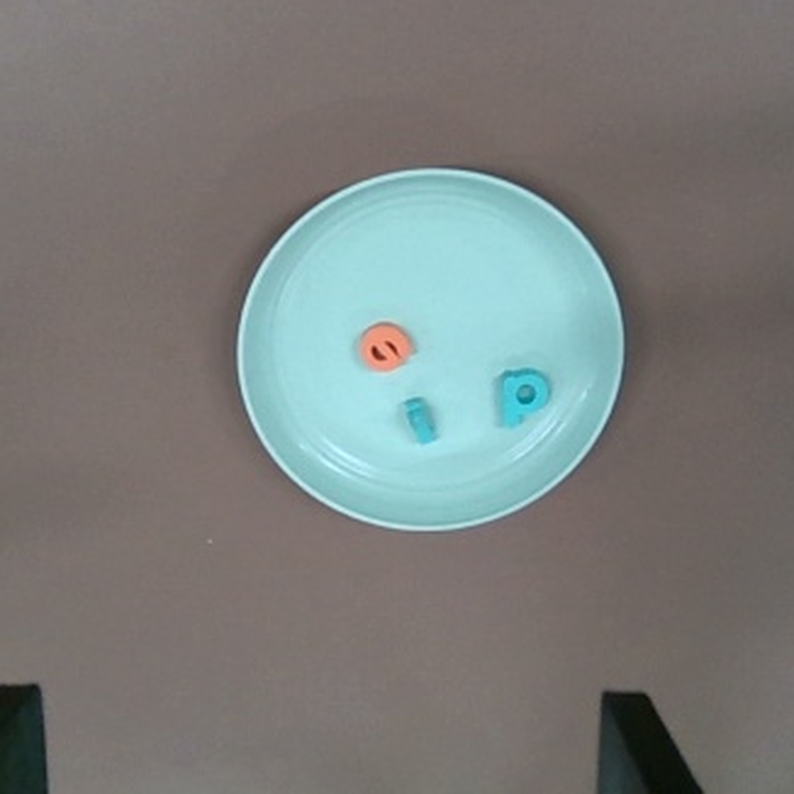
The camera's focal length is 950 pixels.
| the green plate at pixel (x=434, y=259)_width | 20 centimeters |
